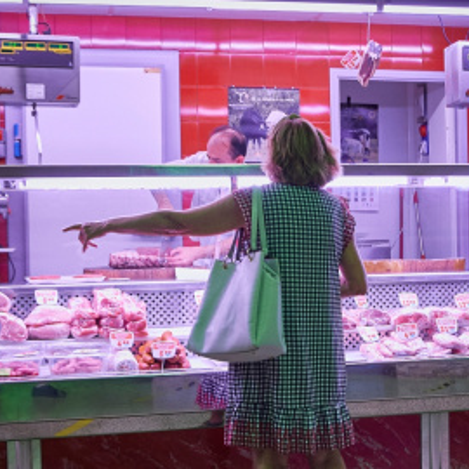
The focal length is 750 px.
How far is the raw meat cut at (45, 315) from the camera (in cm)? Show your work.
Opposite edges: (24, 318), (72, 316)
True size ≈ 20.7 cm
Apparent size = √((72 - 24)² + (318 - 316)²) = 48 px
Depth = focal length · true size / apparent size = 750 · 20.7 / 48 = 323.4 cm
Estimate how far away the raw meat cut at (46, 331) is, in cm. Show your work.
Opposite edges: (28, 334), (70, 329)
True size ≈ 17.7 cm
Apparent size = √((70 - 28)² + (334 - 329)²) = 42 px
Depth = focal length · true size / apparent size = 750 · 17.7 / 42 = 316.1 cm
